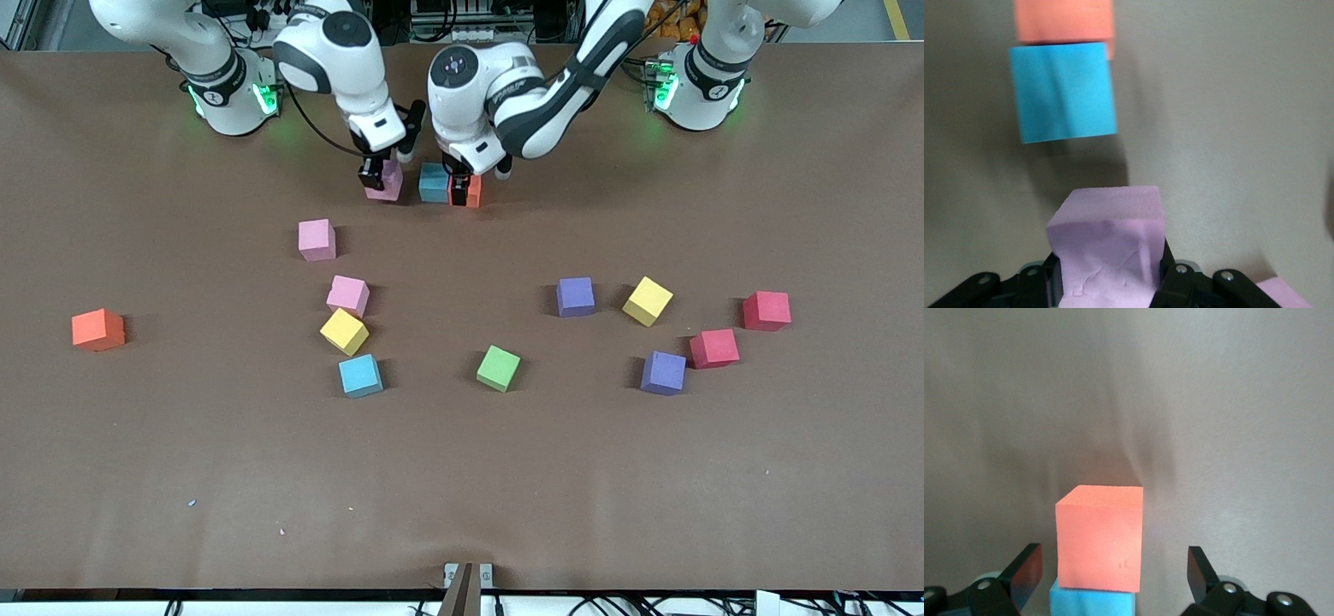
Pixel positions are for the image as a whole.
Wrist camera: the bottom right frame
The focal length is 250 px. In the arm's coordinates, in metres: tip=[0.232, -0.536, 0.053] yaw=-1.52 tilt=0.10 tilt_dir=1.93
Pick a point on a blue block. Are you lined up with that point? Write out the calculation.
Blue block: pixel (1091, 601)
Where the gripper would land: (1115, 559)
Gap right in the image ~ -0.018 m
Gap up in the image ~ -0.033 m
Image right, in the arm's axes = (cos(yaw), sin(yaw)) = (cos(-1.52), sin(-1.52)) = (0.051, -0.999)
Image up, in the arm's axes = (-sin(yaw), cos(yaw)) = (0.999, 0.051)
Move = gap right * image right + gap up * image up = -0.018 * (0.051, -0.999) + (-0.033) * (0.999, 0.051) = (-0.034, 0.016) m
New position = tip + move = (0.232, -0.536) + (-0.034, 0.016) = (0.198, -0.520) m
Length of the move = sqrt((-0.034)**2 + 0.016**2) = 0.038 m
Lined up (within 0.02 m)? 0.038 >= 0.02, so no
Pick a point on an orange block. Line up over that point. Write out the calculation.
Orange block: pixel (1100, 539)
Where the gripper would land: (1115, 559)
Gap right in the image ~ -0.009 m
Gap up in the image ~ 0.013 m
Image right, in the arm's axes = (cos(yaw), sin(yaw)) = (cos(-1.52), sin(-1.52)) = (0.051, -0.999)
Image up, in the arm's axes = (-sin(yaw), cos(yaw)) = (0.999, 0.051)
Move = gap right * image right + gap up * image up = -0.009 * (0.051, -0.999) + 0.013 * (0.999, 0.051) = (0.013, 0.010) m
New position = tip + move = (0.232, -0.536) + (0.013, 0.010) = (0.245, -0.526) m
Length of the move = sqrt(0.013**2 + 0.010**2) = 0.016 m
Lined up before moving (within 0.02 m)? 0.016 < 0.02, so yes
